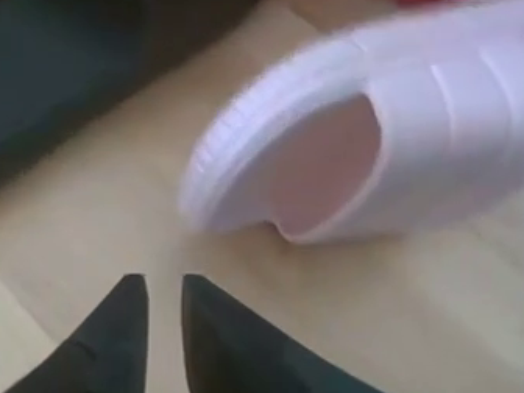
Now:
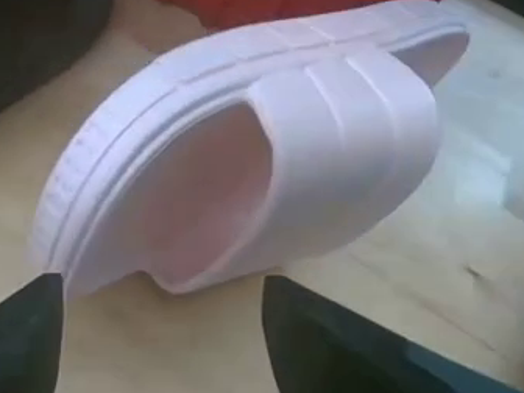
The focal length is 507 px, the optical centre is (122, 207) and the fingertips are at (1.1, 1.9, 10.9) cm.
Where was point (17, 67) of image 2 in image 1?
[182, 39]
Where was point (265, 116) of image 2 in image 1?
[379, 107]
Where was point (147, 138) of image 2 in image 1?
[275, 118]
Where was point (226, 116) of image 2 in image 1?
[347, 104]
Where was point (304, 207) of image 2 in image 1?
[407, 182]
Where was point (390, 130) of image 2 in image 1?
[509, 119]
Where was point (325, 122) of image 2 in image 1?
[437, 113]
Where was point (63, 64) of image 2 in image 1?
[222, 32]
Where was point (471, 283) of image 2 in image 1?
out of view
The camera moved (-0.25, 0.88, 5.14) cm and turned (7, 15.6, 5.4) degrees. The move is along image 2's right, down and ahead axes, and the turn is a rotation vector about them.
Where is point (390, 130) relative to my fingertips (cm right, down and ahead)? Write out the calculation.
In image 1: (509, 119)
Lens distortion: small
Without the rotation = (509, 119) rotated by (-7, -15.6, -5.4) degrees = (315, 166)
Parallax in x = 315 - 390 = -75 px
Pixels from centre = 315 - 122 = 193 px
Depth = (focal length * move right - pixels from centre * move ahead) / parallax = (507 * (-0.25) - 193 * 5.14) / (-75) = (-126.75 - 992.02) / (-75) = -1118.77 / (-75) = 14.9 cm
Right of the camera = (x - centre x) * depth / focal length = (390 - 122) * 14.9 / 507 = 7.9 cm
Down from the camera = (y - centre y) * depth / focal length = (130 - 207) * 14.9 / 507 = -2.3 cm
From the fingertips = (right, down, depth) - fingertips = (7.9, -2.3, 14.9) - (1.1, 1.9, 10.9) = (6.8, -4.2, 4.0) cm
If I closed now, would that point be between the fingertips? no
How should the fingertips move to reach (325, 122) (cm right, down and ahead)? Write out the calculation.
In image 1: (437, 113)
Lens distortion: small
Without the rotation = (437, 113) rotated by (-7, -15.6, -5.4) degrees = (261, 164)
Parallax in x = 261 - 325 = -64 px
Pixels from centre = 261 - 122 = 139 px
Depth = (focal length * move right - pixels from centre * move ahead) / parallax = (507 * (-0.25) - 139 * 5.14) / (-64) = (-126.75 - 714.46) / (-64) = -841.21 / (-64) = 13.1 cm
Right of the camera = (x - centre x) * depth / focal length = (325 - 122) * 13.1 / 507 = 5.2 cm
Down from the camera = (y - centre y) * depth / focal length = (122 - 207) * 13.1 / 507 = -2.2 cm
From the fingertips = (right, down, depth) - fingertips = (5.2, -2.2, 13.1) - (1.1, 1.9, 10.9) = (4.1, -4.1, 2.2) cm
If I closed now, would that point be between the fingertips? no
